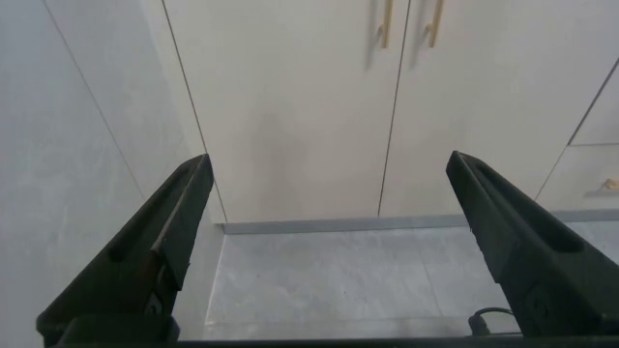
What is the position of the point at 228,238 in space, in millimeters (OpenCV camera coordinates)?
(-238, 182, 944)

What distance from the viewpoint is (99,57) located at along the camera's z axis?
44.8cm

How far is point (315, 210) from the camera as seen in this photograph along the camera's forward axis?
2.714 ft

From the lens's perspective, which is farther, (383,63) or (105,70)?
(383,63)

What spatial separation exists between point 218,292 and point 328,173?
426mm

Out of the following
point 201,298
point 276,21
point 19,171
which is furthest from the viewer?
point 201,298

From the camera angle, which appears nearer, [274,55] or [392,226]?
[274,55]

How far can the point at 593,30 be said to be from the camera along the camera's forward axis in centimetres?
56.7

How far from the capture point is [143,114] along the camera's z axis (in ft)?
1.77

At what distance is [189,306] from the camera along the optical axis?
2.256 ft

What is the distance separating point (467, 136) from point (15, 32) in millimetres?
767

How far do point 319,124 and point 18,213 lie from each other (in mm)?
495

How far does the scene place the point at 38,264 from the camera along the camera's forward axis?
0.34 meters

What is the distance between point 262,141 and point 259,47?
0.648ft

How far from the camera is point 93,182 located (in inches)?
17.13

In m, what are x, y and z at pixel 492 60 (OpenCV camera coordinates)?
(0.351, -0.223, 0.594)

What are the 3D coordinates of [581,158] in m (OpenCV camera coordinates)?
(0.658, -0.047, 0.747)

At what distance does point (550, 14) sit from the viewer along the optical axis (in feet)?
1.80

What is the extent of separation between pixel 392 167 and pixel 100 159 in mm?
581

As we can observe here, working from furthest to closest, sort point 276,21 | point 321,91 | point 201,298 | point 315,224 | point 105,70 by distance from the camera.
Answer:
point 315,224 > point 201,298 > point 321,91 > point 276,21 > point 105,70

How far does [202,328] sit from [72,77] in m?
0.60

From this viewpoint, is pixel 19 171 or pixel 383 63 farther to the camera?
pixel 383 63

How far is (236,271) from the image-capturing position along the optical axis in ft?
2.84
